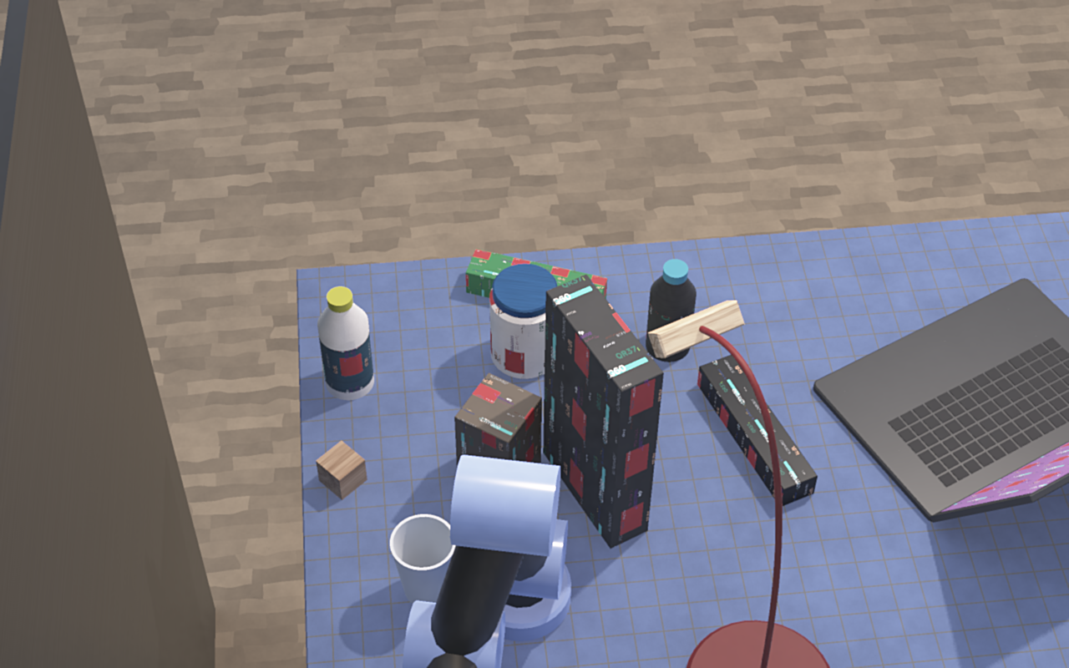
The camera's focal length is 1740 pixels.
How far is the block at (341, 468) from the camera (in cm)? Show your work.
True size ~ 5.5 cm
Edges: (323, 484), (359, 455)
Size in the image = sqrt((359 - 323)**2 + (484 - 455)**2) = 46 px
Distance from the camera = focal length * true size / size in the image = 1740 * 5.5 / 46 = 208.0 cm
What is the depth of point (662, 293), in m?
2.103
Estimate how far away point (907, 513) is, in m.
2.037
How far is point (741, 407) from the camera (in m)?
2.089
